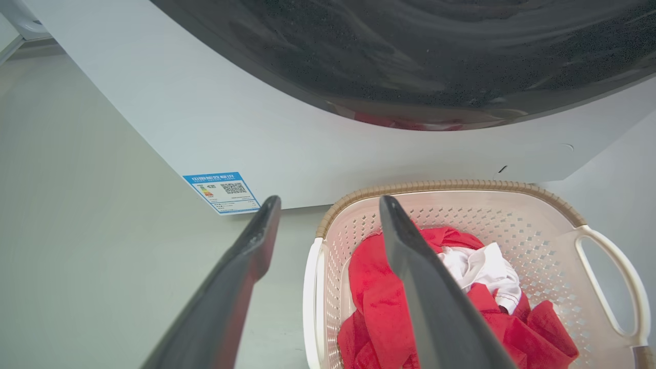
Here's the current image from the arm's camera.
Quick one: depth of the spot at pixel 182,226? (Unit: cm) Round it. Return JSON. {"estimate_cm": 45}
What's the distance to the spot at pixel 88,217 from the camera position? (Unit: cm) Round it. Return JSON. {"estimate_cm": 46}
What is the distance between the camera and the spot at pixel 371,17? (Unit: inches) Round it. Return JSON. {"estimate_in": 6}
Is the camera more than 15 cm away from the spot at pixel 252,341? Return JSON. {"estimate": true}
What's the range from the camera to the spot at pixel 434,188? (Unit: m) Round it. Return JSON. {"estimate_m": 0.29}
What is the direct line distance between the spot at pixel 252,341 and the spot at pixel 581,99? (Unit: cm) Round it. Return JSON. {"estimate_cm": 46}
